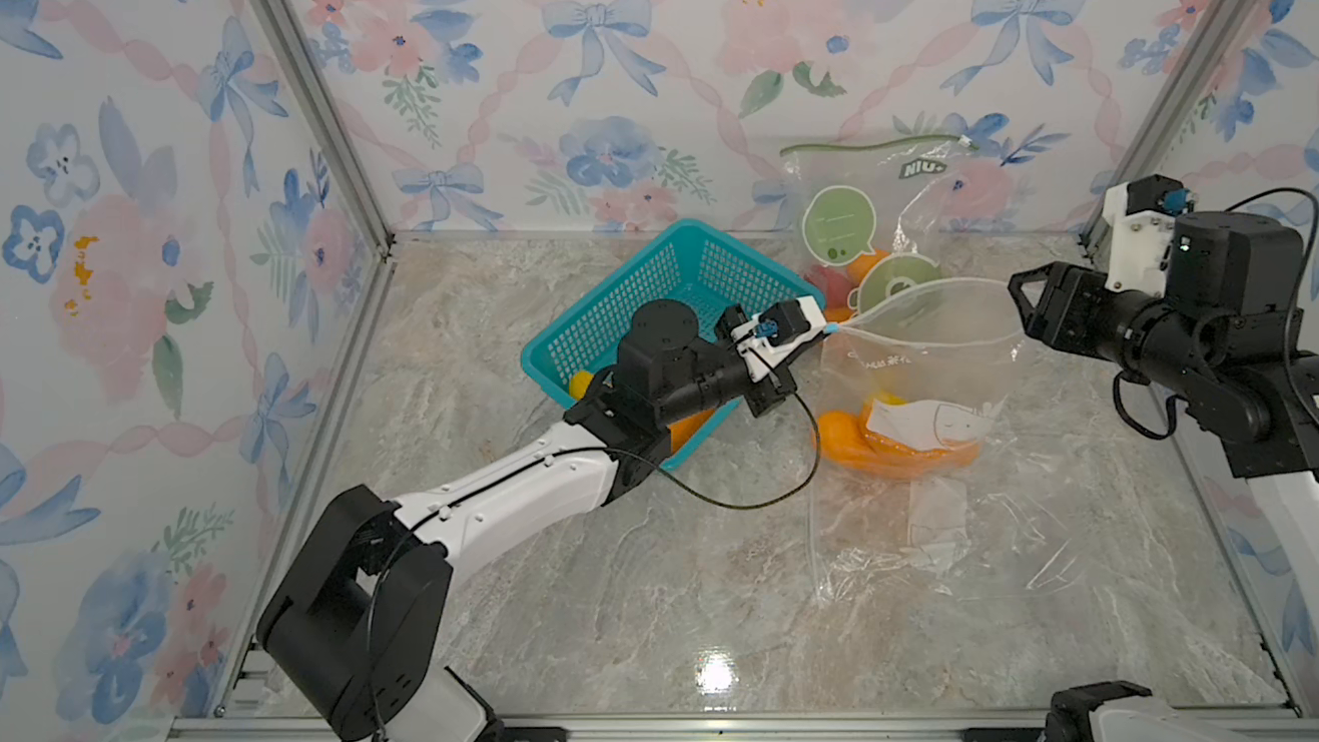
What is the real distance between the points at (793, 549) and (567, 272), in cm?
55.7
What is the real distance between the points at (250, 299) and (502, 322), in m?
0.33
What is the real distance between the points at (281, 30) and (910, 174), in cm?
82.8
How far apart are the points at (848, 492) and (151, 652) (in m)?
0.78
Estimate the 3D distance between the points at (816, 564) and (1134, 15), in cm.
80.7
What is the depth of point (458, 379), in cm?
105.9
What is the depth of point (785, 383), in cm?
68.4
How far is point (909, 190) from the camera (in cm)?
99.0
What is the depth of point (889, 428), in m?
0.84
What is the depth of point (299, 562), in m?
0.47
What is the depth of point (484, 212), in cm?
123.6
